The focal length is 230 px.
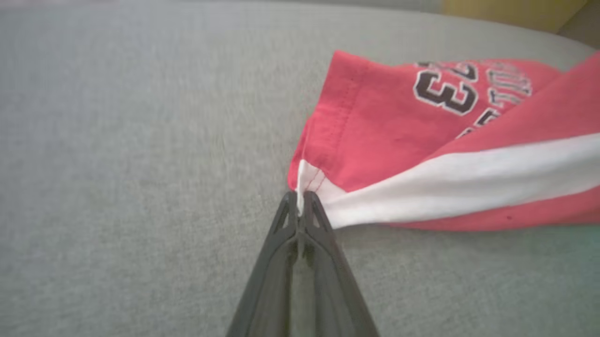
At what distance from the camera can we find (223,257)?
9.7cm

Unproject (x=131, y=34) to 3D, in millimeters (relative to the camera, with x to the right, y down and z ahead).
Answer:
(-126, -108, 164)

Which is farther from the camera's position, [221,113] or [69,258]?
[221,113]

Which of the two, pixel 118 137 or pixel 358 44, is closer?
pixel 118 137

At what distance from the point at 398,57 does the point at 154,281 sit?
0.230 m

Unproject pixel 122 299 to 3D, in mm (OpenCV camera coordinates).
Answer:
(-68, 46, 84)

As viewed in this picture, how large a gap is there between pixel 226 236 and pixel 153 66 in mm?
127

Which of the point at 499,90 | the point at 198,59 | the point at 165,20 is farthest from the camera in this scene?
the point at 165,20

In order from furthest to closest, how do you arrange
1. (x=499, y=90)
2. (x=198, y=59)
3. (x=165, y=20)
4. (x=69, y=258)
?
(x=165, y=20) > (x=198, y=59) > (x=499, y=90) > (x=69, y=258)

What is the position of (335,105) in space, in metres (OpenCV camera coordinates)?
(0.018, -0.037, 0.116)

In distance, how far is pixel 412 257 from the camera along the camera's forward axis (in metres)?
0.110

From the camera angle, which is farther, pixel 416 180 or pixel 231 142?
pixel 231 142

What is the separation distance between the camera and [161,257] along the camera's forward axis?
9.3 cm

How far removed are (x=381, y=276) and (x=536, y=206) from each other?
0.082 metres

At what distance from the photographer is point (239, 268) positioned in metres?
0.096

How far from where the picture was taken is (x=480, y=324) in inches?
4.01

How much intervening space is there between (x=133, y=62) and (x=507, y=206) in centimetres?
23.2

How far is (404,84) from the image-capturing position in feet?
0.351

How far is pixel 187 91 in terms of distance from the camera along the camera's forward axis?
0.139 metres

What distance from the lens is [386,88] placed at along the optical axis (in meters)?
0.108

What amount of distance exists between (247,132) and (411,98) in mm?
87

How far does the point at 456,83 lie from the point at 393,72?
0.032m

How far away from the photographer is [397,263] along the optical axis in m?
0.108
